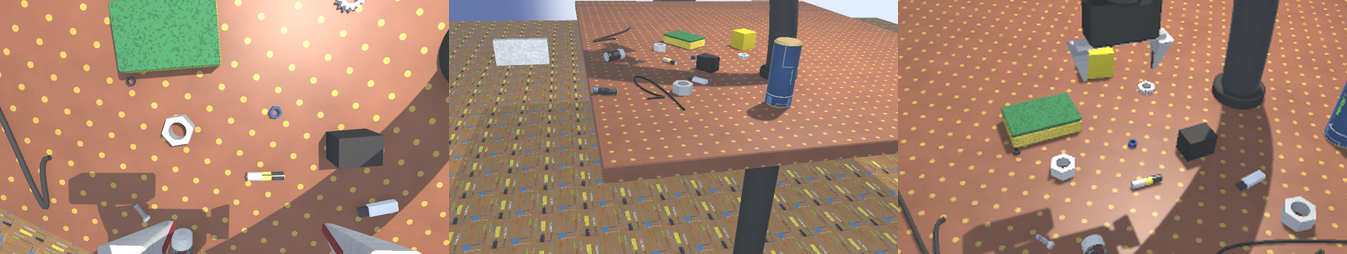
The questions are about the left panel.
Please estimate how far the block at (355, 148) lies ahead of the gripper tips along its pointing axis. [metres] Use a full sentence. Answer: The remaining forward travel before the fingers are even with the block at (355, 148) is 0.131 metres.
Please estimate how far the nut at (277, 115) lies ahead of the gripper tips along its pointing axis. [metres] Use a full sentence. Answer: The remaining forward travel before the fingers are even with the nut at (277, 115) is 0.160 metres.
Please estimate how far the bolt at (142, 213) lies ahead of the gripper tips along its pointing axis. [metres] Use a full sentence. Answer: The remaining forward travel before the fingers are even with the bolt at (142, 213) is 0.164 metres.
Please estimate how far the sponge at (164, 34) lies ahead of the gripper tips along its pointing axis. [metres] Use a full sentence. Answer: The remaining forward travel before the fingers are even with the sponge at (164, 34) is 0.133 metres.
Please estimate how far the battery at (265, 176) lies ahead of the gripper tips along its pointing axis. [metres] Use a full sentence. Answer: The remaining forward travel before the fingers are even with the battery at (265, 176) is 0.158 metres.
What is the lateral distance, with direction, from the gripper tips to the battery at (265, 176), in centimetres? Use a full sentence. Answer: The side offset from the fingertips to the battery at (265, 176) works out to 3.2 centimetres right.
